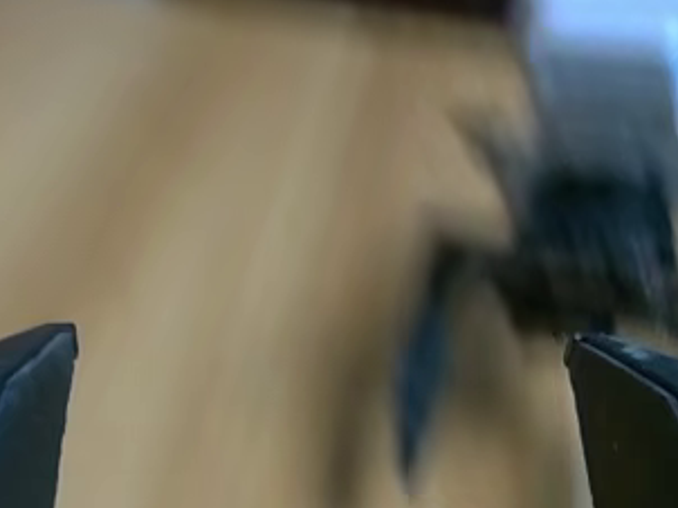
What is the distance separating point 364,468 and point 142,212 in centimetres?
19.9

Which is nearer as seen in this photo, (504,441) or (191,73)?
(504,441)

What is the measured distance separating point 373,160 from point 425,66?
0.459 feet

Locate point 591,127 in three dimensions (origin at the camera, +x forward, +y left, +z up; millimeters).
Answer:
(259, -71, 35)

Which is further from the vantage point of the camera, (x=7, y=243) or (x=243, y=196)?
(x=243, y=196)

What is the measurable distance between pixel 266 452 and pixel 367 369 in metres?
0.069

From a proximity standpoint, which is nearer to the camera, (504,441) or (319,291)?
(504,441)

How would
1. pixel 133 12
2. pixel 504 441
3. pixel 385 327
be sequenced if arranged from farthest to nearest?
1. pixel 133 12
2. pixel 385 327
3. pixel 504 441

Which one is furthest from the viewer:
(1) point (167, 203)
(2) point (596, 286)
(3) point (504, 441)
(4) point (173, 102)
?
(4) point (173, 102)

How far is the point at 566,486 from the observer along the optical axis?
361 millimetres

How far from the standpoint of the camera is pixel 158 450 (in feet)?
1.132

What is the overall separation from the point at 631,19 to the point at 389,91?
1.284 feet

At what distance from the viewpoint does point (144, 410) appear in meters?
0.361

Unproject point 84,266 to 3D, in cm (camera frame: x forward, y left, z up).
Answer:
(43.0, 12.6, -0.6)

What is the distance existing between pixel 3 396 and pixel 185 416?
27.4cm

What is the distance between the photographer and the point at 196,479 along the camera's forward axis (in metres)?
0.337

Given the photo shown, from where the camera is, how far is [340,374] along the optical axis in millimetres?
395

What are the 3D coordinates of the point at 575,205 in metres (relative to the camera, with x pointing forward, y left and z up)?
(0.291, -0.075, 0.015)

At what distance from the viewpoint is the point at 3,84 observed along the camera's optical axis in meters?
0.564

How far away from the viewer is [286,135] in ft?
1.814

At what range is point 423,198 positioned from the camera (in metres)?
0.517

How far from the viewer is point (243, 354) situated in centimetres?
39.7
